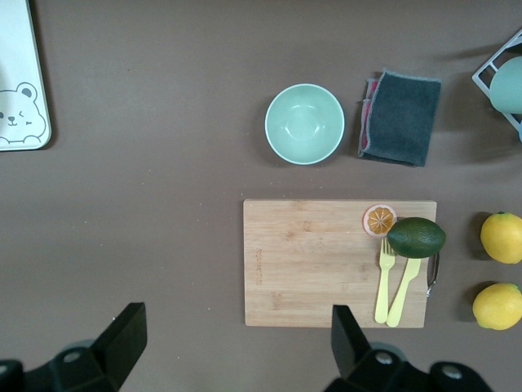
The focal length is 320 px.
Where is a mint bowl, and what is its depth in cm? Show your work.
Pixel: (303, 122)
Edge pixels: (305, 83), (305, 164)
Span in the image = 164 - 83 = 81 px
True span ≈ 12.1 cm
Distance = focal length * true span / span in the image = 320 * 12.1 / 81 = 47.8 cm
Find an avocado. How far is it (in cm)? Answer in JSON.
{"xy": [416, 237], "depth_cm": 48.4}
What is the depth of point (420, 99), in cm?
50.0
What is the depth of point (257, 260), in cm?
56.2
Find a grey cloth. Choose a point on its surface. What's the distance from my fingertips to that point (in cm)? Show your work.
Where the fingertips would meet: pixel (242, 312), depth ≈ 16.4 cm
Grey cloth: pixel (400, 117), depth ≈ 50.3 cm
Forward = object depth - fingertip depth = 50.3 - 16.4 = 33.9 cm
Right of the fingertips ≈ 23.1 cm
Down from the fingertips ≈ -18.8 cm
Straight-line distance = sqrt(forward^2 + right^2 + down^2) = sqrt(33.9^2 + 23.1^2 + (-18.8)^2) = 45.1 cm
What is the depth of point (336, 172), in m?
0.54
